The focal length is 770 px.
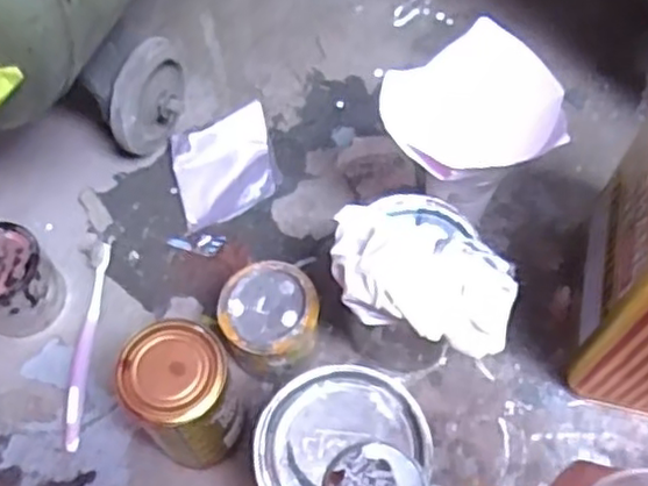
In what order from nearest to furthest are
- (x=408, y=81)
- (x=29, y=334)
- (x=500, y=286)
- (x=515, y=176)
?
(x=500, y=286)
(x=408, y=81)
(x=29, y=334)
(x=515, y=176)

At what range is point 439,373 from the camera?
2.047 ft

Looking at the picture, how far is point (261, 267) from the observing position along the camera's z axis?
23.30 inches

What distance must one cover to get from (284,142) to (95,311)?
9.33 inches

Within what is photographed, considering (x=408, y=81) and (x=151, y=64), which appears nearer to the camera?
(x=408, y=81)

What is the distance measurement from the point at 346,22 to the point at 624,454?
0.492 meters

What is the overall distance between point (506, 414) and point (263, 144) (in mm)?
327

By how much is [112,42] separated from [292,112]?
0.186m

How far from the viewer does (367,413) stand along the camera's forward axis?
47.1cm

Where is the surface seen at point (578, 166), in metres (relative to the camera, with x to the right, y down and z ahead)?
(0.233, -0.070, 0.711)

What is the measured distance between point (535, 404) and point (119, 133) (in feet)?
1.364

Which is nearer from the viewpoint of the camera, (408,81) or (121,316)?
(408,81)

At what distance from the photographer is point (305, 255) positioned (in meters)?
0.686

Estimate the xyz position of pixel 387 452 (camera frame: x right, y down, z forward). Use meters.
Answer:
(0.037, 0.122, 0.446)

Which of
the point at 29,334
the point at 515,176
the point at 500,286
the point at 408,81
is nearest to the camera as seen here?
the point at 500,286

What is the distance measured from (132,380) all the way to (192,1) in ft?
1.580

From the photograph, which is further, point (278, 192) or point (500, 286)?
point (278, 192)

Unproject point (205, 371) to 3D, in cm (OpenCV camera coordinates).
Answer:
(-7.7, 8.4, 49.4)

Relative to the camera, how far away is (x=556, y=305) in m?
0.645

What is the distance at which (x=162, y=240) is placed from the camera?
2.250 ft

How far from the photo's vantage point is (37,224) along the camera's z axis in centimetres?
69.1

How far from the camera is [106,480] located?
59.2 cm

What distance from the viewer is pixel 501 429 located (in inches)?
23.72
